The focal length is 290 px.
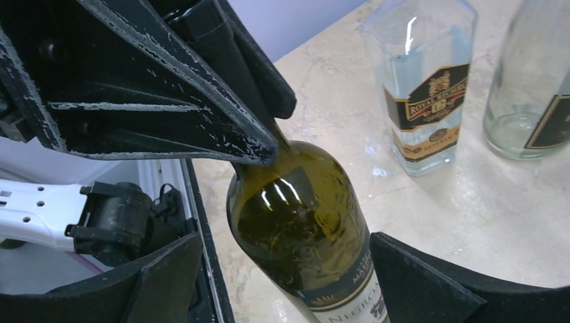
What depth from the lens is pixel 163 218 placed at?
1.513 ft

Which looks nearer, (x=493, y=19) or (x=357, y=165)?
(x=357, y=165)

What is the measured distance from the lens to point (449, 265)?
0.092 m

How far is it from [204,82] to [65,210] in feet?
1.009

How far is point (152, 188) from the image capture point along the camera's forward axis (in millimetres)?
525

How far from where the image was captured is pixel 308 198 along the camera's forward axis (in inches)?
5.36

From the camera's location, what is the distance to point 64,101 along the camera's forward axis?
0.099m

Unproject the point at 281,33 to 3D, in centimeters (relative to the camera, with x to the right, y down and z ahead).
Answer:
(-1.7, -25.6, 56.5)

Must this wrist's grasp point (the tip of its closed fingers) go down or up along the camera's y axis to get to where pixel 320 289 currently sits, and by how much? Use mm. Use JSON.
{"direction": "down", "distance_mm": 32}

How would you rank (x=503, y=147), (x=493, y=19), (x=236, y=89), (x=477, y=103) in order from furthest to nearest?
(x=493, y=19) → (x=477, y=103) → (x=503, y=147) → (x=236, y=89)

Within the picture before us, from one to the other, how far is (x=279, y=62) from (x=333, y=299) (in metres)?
0.487

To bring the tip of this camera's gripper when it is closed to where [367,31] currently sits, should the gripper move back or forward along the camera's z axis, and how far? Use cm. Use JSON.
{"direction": "forward", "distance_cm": 8.5}

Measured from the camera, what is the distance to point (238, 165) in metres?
0.140

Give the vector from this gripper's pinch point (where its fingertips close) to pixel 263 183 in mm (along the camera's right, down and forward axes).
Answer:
(-10, -28, -11)

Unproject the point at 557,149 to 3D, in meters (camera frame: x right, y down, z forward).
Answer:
(0.267, -0.016, 0.288)

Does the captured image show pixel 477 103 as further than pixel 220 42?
Yes

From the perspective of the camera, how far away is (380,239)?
0.129 metres

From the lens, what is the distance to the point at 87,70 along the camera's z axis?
102mm

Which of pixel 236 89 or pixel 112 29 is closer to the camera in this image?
pixel 112 29

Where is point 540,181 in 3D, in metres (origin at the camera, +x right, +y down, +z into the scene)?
(0.261, 0.017, 0.301)

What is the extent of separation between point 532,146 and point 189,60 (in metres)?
0.332

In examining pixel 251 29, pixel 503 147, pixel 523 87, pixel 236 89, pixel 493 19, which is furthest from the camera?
pixel 251 29

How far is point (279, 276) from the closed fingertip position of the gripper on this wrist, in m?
0.024

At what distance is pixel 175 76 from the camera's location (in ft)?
0.314

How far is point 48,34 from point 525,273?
0.373 meters

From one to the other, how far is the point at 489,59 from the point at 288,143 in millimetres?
390

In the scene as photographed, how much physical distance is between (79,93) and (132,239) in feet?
0.881
